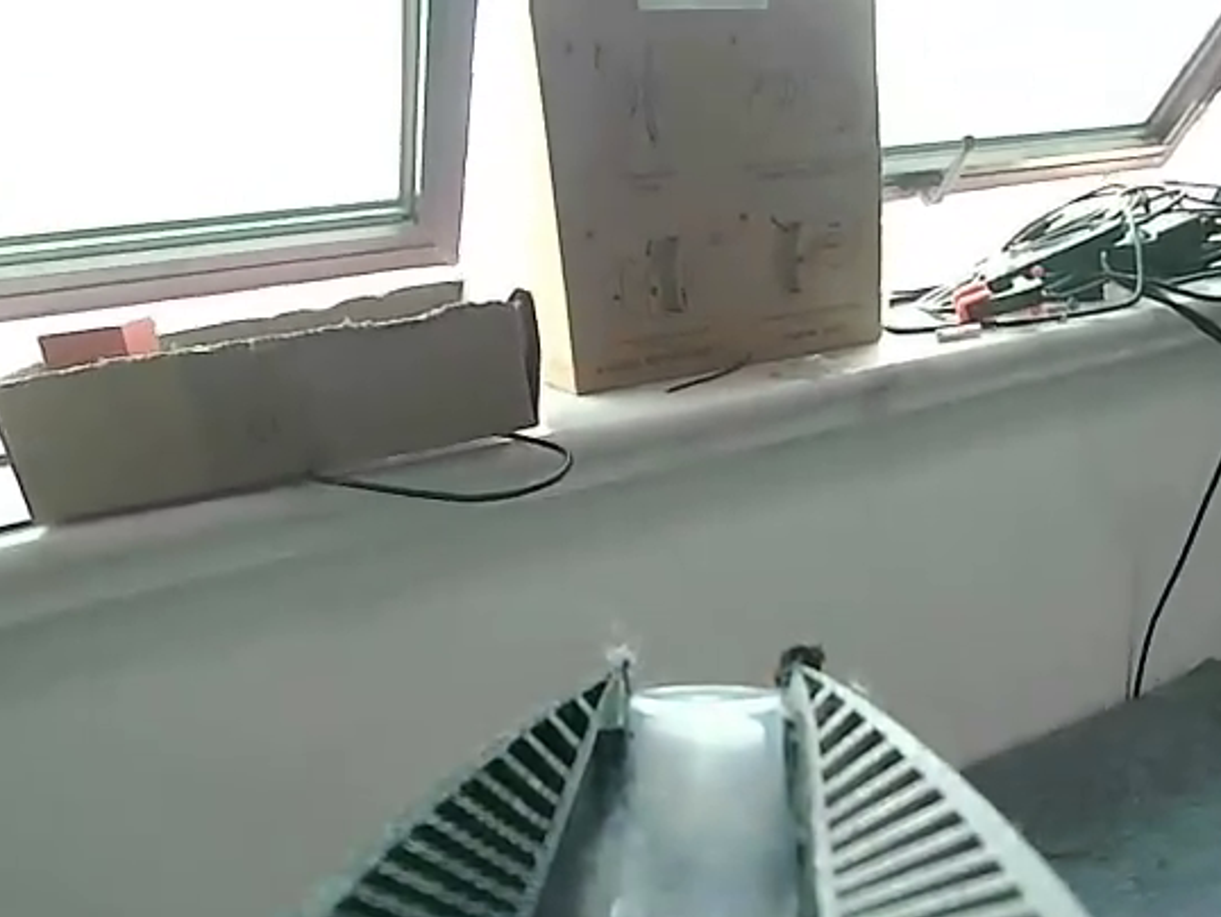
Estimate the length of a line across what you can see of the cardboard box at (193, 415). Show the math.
Actual size ≈ 18.2 cm
Edges: (7, 453), (535, 348)
Size in pixels = √((535 - 7)² + (453 - 348)²) = 538 px
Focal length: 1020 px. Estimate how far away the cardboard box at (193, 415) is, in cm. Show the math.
Distance = focal length · actual size / size in pixels = 1020 · 18.2 / 538 = 34.5 cm
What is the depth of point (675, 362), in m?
0.52
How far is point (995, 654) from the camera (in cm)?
62.4
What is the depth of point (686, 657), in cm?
51.7
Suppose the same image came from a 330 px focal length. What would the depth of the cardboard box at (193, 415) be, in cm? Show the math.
Distance = focal length · actual size / size in pixels = 330 · 18.2 / 538 = 11.2 cm
